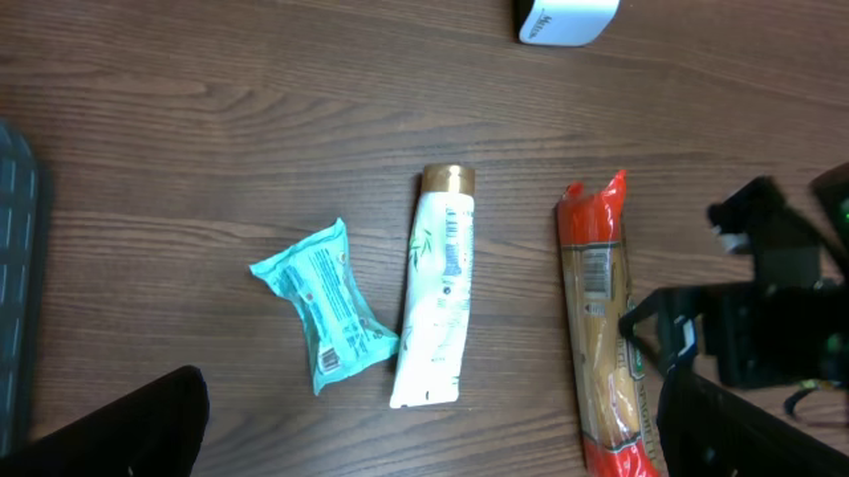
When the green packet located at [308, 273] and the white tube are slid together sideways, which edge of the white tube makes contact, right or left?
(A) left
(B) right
A
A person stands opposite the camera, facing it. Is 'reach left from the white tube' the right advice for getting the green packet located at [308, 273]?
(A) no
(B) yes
A
